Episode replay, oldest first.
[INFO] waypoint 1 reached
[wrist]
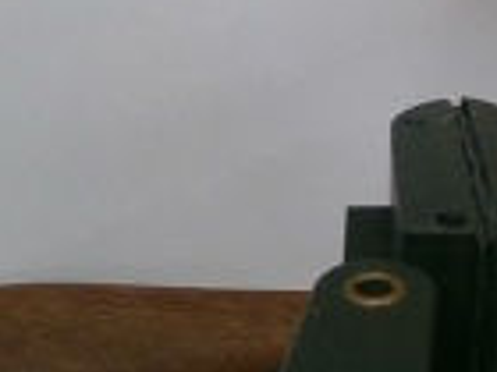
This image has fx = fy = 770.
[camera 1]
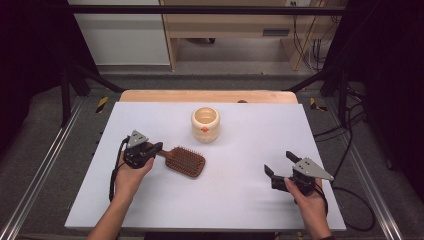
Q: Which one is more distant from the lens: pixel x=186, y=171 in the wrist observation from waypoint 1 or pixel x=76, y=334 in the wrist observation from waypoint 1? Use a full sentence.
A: Of pixel x=186, y=171 in the wrist observation from waypoint 1 and pixel x=76, y=334 in the wrist observation from waypoint 1, the one farther from the camera is pixel x=186, y=171 in the wrist observation from waypoint 1.
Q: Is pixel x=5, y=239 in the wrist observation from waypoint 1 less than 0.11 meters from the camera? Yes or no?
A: no
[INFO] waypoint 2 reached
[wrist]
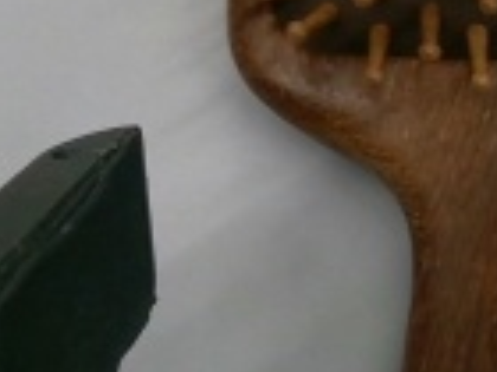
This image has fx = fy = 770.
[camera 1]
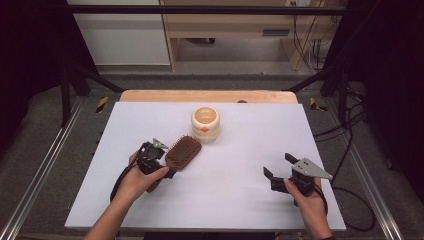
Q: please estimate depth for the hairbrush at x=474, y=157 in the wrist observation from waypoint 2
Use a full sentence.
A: The estimated depth of the hairbrush at x=474, y=157 in the wrist observation from waypoint 2 from the camera is 0.116 meters.
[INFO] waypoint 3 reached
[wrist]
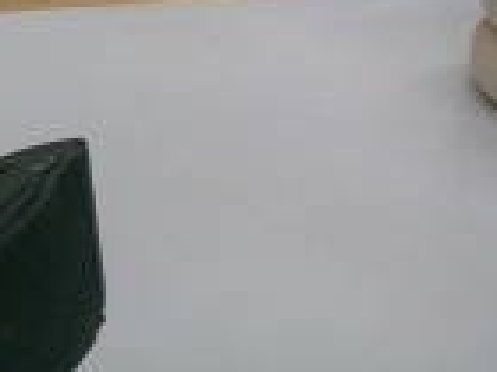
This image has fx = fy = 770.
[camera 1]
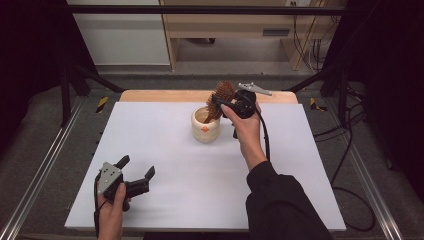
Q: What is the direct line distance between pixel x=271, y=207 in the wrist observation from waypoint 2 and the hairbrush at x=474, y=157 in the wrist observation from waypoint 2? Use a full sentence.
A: From pixel x=271, y=207 in the wrist observation from waypoint 2 to the hairbrush at x=474, y=157 in the wrist observation from waypoint 2 it is 0.037 meters.
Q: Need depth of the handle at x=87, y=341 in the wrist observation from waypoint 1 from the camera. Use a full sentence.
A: The z-distance from the camera to the handle at x=87, y=341 in the wrist observation from waypoint 1 is 0.156 meters.
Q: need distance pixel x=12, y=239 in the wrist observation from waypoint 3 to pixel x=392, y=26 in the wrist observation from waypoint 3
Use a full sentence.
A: distance from pixel x=12, y=239 in the wrist observation from waypoint 3 to pixel x=392, y=26 in the wrist observation from waypoint 3 is roughly 0.354 meters
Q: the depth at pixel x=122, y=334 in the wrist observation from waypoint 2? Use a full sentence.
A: Pixel x=122, y=334 in the wrist observation from waypoint 2 is at a depth of 0.093 meters.
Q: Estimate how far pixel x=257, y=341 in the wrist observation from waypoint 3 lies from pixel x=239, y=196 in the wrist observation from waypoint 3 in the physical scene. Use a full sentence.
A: A string stretched from pixel x=239, y=196 in the wrist observation from waypoint 3 to pixel x=257, y=341 in the wrist observation from waypoint 3 would measure 0.071 meters.
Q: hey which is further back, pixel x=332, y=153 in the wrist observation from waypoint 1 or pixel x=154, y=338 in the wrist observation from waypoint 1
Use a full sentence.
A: Of pixel x=332, y=153 in the wrist observation from waypoint 1 and pixel x=154, y=338 in the wrist observation from waypoint 1, the one sitting further away is pixel x=332, y=153 in the wrist observation from waypoint 1.
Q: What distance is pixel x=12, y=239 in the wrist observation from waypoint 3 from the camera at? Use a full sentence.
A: Relative to the camera, pixel x=12, y=239 in the wrist observation from waypoint 3 sits at a depth of 0.078 meters.
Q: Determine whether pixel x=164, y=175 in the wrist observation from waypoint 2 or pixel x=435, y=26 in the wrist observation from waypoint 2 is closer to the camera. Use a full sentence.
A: In the depth comparison of pixel x=164, y=175 in the wrist observation from waypoint 2 and pixel x=435, y=26 in the wrist observation from waypoint 2, the closer one is pixel x=435, y=26 in the wrist observation from waypoint 2.
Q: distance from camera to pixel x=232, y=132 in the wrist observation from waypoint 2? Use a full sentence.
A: The range from the camera to pixel x=232, y=132 in the wrist observation from waypoint 2 is 0.139 meters.
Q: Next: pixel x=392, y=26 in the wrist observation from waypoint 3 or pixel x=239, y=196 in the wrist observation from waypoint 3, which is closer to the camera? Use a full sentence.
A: Between pixel x=392, y=26 in the wrist observation from waypoint 3 and pixel x=239, y=196 in the wrist observation from waypoint 3, the one more in the foreground is pixel x=239, y=196 in the wrist observation from waypoint 3.
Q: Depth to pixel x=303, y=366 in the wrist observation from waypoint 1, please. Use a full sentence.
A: Along the camera's viewing axis, pixel x=303, y=366 in the wrist observation from waypoint 1 is 0.061 meters out.
